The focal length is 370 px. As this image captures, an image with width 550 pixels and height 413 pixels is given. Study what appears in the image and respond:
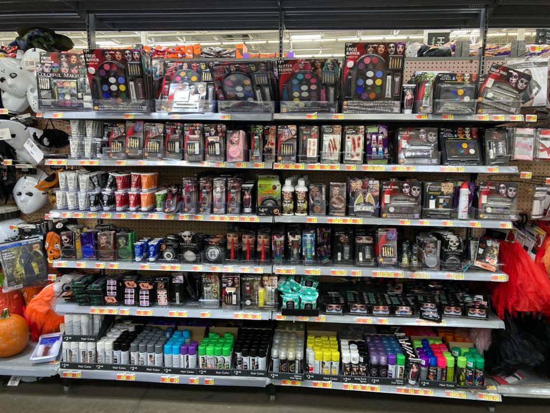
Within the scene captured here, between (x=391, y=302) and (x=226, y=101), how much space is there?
6.44 feet

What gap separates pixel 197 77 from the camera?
110 inches

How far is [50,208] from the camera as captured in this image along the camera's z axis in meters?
3.60

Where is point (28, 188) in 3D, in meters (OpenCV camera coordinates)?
(-2.23, -0.16, 3.32)

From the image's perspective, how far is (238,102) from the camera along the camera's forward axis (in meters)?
2.67

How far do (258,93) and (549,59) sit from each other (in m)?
2.20

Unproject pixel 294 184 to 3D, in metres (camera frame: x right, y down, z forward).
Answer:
(0.16, -0.17, 2.95)

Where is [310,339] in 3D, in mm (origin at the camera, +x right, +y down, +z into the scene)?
(281, 1059, 2932)

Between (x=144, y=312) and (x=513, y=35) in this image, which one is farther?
(x=513, y=35)

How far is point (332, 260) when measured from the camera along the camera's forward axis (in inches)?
114

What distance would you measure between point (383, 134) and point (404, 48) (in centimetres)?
59

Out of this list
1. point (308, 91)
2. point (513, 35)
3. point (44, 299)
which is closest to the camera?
point (308, 91)

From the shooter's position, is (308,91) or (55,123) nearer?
(308,91)

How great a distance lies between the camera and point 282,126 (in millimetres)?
2736

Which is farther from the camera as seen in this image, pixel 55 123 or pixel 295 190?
pixel 55 123

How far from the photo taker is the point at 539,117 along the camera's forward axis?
9.62 ft

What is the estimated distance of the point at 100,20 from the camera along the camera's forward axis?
322 cm

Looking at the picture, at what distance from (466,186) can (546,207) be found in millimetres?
870

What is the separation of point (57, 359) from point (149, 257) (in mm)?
1164

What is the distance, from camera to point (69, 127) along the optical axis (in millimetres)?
3455

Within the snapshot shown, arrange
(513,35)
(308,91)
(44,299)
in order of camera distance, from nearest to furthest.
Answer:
(308,91)
(44,299)
(513,35)

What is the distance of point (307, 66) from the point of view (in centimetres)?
258

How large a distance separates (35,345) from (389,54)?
12.3 ft
